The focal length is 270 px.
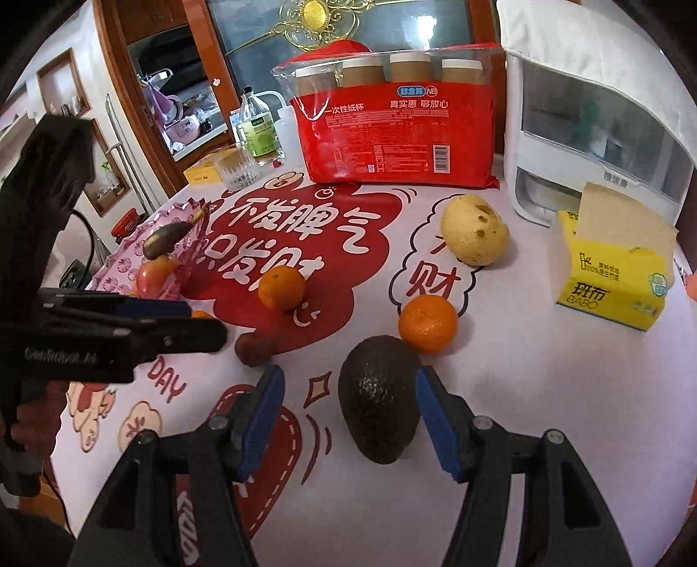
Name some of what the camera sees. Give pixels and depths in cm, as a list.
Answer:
- yellow pear (475, 236): 20.3 cm
- dark avocado (379, 395): 14.0 cm

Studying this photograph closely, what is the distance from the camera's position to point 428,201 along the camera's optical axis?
1.064ft

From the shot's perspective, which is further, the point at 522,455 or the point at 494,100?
the point at 494,100

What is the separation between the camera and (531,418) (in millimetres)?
147

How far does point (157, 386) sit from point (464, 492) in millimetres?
302

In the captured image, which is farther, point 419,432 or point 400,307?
point 400,307

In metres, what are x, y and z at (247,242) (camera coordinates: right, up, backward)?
(-0.142, 0.081, -0.346)

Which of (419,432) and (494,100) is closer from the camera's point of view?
(419,432)

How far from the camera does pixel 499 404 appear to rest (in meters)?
0.16

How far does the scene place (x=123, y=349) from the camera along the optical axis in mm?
68

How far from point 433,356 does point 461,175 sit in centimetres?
26.0

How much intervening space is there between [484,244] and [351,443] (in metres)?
0.19

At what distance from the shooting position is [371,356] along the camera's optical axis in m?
0.15

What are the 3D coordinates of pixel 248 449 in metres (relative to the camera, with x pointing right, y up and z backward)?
(-0.030, -0.044, -0.066)

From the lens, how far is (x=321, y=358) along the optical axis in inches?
8.50

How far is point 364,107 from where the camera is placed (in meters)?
0.28

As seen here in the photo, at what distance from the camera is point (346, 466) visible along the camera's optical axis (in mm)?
159

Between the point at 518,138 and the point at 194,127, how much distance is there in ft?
5.38
